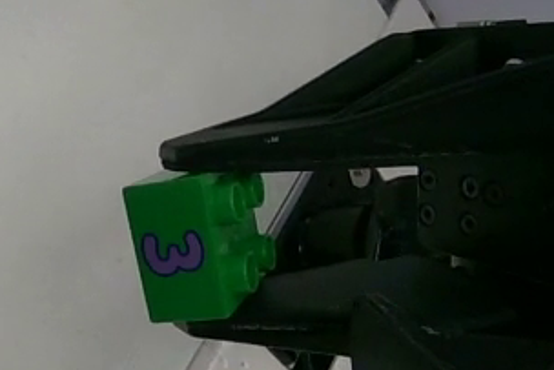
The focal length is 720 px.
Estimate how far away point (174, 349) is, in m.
0.491
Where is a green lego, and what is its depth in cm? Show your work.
Location: (203, 252)
Edges: (190, 175), (217, 317)
Size in pixels = √((217 - 190)² + (317 - 175)²) = 145 px
Real size ≈ 3.1 cm
Distance = focal length × real size / size in pixels = 720 × 3.1 / 145 = 15.4 cm
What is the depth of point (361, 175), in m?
0.610
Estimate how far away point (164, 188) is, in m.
0.151
